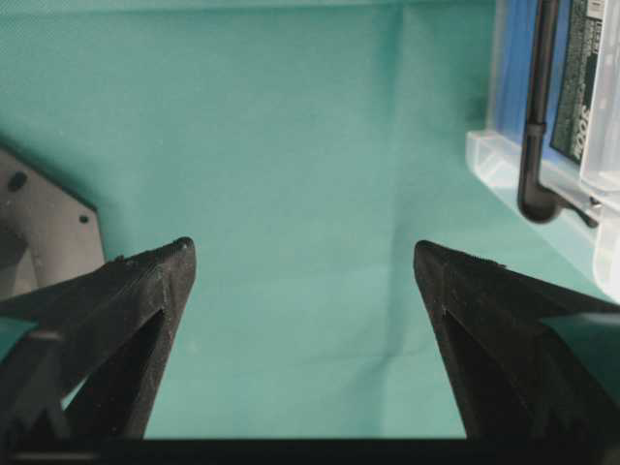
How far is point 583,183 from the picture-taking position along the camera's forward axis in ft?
0.820

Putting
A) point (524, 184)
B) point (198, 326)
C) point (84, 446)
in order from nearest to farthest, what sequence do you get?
point (84, 446) → point (524, 184) → point (198, 326)

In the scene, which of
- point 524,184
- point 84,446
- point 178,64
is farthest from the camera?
point 178,64

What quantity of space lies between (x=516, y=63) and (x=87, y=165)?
26.0 cm

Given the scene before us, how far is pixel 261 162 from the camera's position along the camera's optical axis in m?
0.384

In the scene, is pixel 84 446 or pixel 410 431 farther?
pixel 410 431

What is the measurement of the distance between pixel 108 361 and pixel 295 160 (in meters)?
0.266

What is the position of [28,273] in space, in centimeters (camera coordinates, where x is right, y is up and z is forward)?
(-16.2, -2.7, 36.7)

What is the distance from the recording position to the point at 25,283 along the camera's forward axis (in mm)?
369

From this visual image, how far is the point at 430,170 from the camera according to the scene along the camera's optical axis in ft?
1.328

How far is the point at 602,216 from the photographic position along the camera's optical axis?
0.257 m

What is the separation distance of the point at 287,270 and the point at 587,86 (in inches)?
8.56

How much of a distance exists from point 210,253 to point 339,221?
87 mm

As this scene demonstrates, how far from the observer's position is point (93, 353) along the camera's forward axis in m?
0.105

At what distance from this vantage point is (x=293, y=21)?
0.353 m

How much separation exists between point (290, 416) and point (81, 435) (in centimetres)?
36.7

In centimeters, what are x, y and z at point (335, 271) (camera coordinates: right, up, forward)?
(2.5, -3.0, 42.5)

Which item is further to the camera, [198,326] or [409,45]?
[198,326]

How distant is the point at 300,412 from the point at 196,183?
0.202m

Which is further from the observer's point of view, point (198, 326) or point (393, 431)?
point (393, 431)

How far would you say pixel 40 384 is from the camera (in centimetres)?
9.0

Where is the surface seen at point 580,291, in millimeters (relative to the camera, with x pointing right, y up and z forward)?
(212, -48, 465)

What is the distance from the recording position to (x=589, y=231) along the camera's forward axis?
28.1 centimetres
